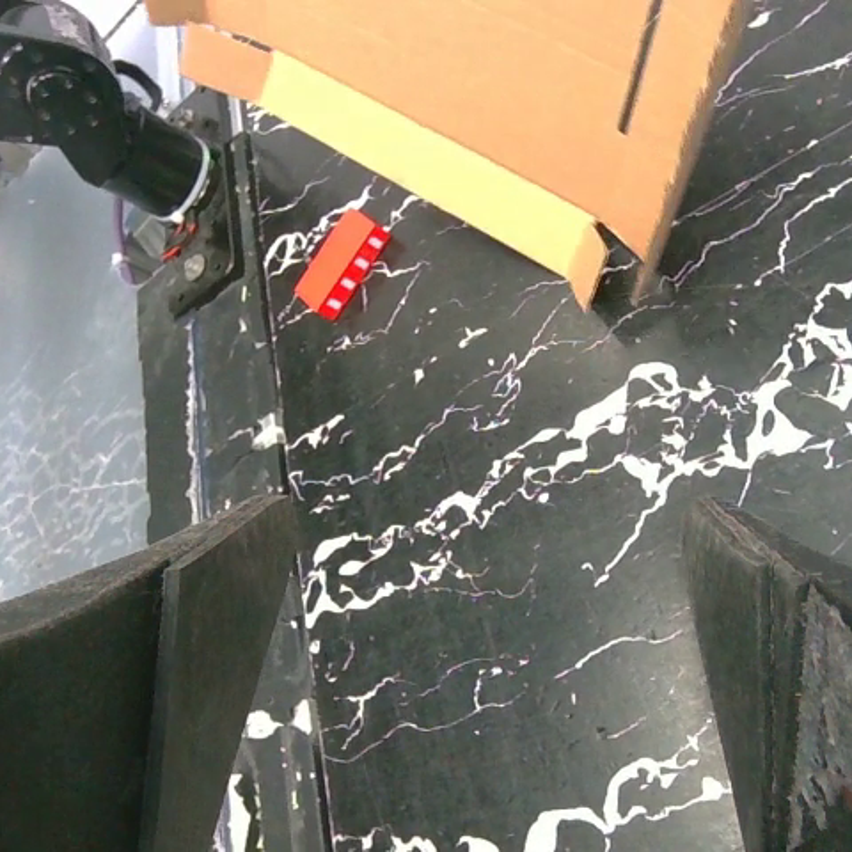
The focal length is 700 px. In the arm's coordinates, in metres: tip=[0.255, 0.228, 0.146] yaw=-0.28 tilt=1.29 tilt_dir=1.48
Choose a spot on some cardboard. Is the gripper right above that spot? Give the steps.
Cardboard: at (544, 119)
Spot straight below the gripper: (679, 583)
Offset right in the picture ≈ -0.016 m
Offset up in the picture ≈ 0.167 m
Picture right, in the arm's axes = (cos(yaw), sin(yaw)) = (cos(-0.28), sin(-0.28)) = (0.961, -0.276)
Picture up, in the arm's axes = (-sin(yaw), cos(yaw)) = (0.276, 0.961)
Move = offset right * picture right + offset up * picture up = -0.016 * (0.961, -0.276) + 0.167 * (0.276, 0.961) = (0.031, 0.165) m
Target = tip + move = (0.255, 0.228) + (0.031, 0.165) = (0.286, 0.393) m
Length of the move = sqrt(0.031^2 + 0.165^2) = 0.168 m
Lined up (within 0.02 m)? 0.168 >= 0.02, so no
